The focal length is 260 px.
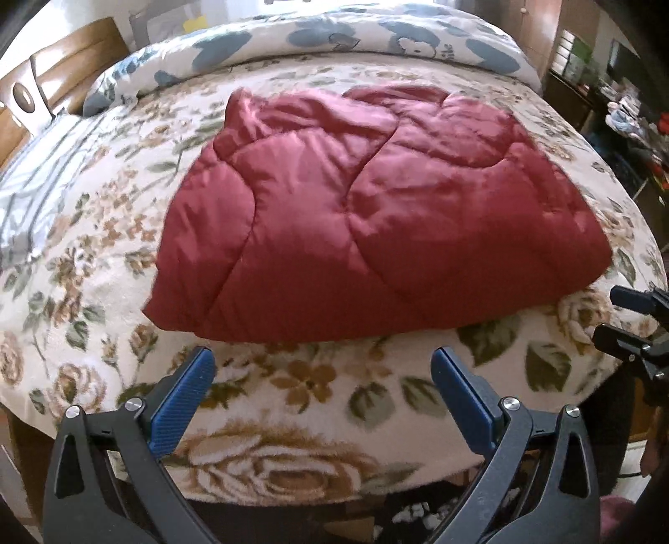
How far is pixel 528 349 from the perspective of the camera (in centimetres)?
18.5

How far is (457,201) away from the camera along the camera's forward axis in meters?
0.158

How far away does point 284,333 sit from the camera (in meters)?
0.167

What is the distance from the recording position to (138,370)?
0.637ft

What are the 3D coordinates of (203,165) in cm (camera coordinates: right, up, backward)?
(-10.8, 9.9, -20.3)

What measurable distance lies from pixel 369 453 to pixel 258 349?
0.413 ft

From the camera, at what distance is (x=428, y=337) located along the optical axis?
0.668ft

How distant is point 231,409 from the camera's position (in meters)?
0.180

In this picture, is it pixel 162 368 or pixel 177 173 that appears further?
pixel 177 173

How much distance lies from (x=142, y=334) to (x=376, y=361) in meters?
0.230

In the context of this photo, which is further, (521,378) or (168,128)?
(168,128)

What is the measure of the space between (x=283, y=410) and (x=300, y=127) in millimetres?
251

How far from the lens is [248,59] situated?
2.035ft

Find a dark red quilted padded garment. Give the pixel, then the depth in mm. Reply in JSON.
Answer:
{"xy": [368, 218], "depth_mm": 160}

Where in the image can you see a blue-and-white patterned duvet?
(376,37)

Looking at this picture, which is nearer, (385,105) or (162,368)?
(162,368)

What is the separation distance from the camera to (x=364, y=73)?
1.724 ft

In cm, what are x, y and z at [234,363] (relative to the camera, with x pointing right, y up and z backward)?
(-7.3, -7.5, -20.0)

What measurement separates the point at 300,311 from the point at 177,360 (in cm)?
13.9

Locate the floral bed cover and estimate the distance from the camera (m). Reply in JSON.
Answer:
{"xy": [292, 401], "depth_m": 0.184}
